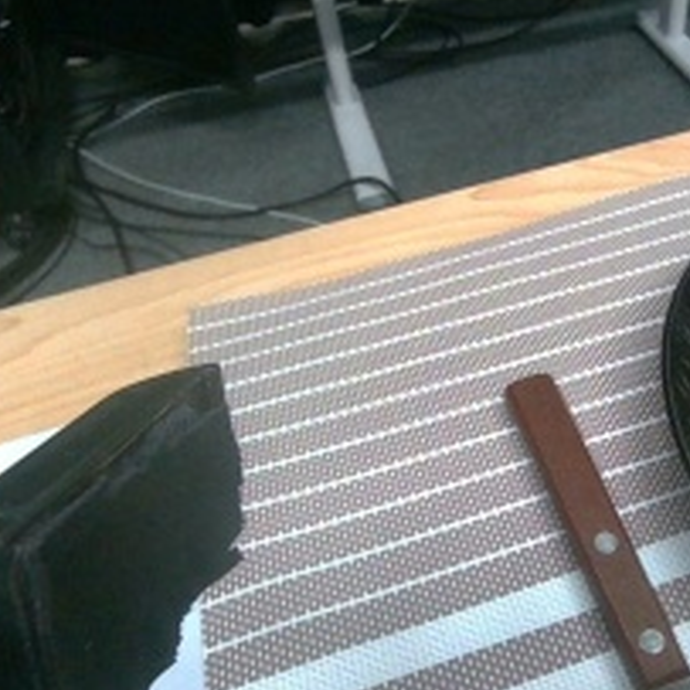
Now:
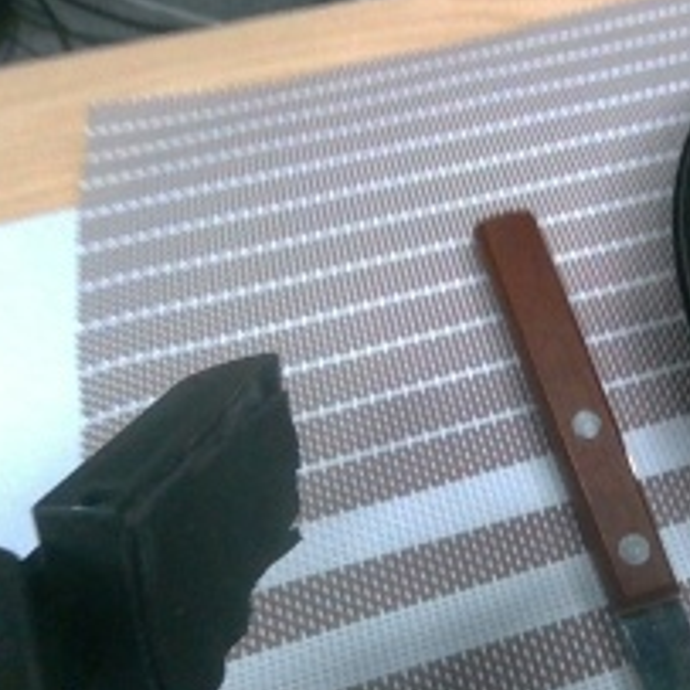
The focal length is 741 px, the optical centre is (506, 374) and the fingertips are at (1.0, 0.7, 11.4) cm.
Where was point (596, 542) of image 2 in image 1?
[621, 638]
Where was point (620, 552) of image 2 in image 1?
[640, 644]
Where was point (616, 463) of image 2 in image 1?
[633, 573]
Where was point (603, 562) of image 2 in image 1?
[628, 654]
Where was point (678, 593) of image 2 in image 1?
out of view
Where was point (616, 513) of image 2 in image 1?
[635, 613]
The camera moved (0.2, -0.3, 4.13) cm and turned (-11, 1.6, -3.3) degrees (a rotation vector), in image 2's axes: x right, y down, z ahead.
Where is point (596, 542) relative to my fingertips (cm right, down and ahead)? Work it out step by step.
Same point in image 1: (621, 638)
Lens distortion: small
Corrected for the turn = (621, 638) rotated by (11, -1.6, 3.3) degrees = (584, 491)
Disparity in y = 491 − 542 = -51 px
Pixels from centre = 491 − 374 = 117 px
Depth = (focal length × move down − pixels from centre × move ahead) ÷ disparity = (741 × (-0.3) − 117 × 4.13) ÷ (-51) = (-222.3 − 483.21) ÷ (-51) = -705.51 ÷ (-51) = 13.8 cm
Right of the camera = (x − centre x) × depth ÷ focal length = (596 − 506) × 13.8 ÷ 741 = 1.7 cm
Down from the camera = (y − centre y) × depth ÷ focal length = (542 − 374) × 13.8 ÷ 741 = 3.1 cm
From the fingertips = (right, down, depth) − fingertips = (1.7, 3.1, 13.8) − (1.0, 0.7, 11.4) = (0.7, 2.4, 2.4) cm
Between the fingers? no
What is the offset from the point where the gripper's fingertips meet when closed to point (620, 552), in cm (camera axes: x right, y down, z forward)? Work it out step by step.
Same point in image 1: (640, 644)
Lens distortion: small
Corrected for the turn = (640, 644) rotated by (11, -1.6, 3.3) degrees = (602, 497)
Disparity in y = 497 − 552 = -55 px
Pixels from centre = 497 − 374 = 123 px
Depth = (focal length × move down − pixels from centre × move ahead) ÷ disparity = (741 × (-0.3) − 123 × 4.13) ÷ (-55) = (-222.3 − 507.99) ÷ (-55) = -730.29 ÷ (-55) = 13.3 cm
Right of the camera = (x − centre x) × depth ÷ focal length = (620 − 506) × 13.3 ÷ 741 = 2.0 cm
Down from the camera = (y − centre y) × depth ÷ focal length = (552 − 374) × 13.3 ÷ 741 = 3.2 cm
From the fingertips = (right, down, depth) − fingertips = (2.0, 3.2, 13.3) − (1.0, 0.7, 11.4) = (1.0, 2.5, 1.9) cm
Between the fingers? no
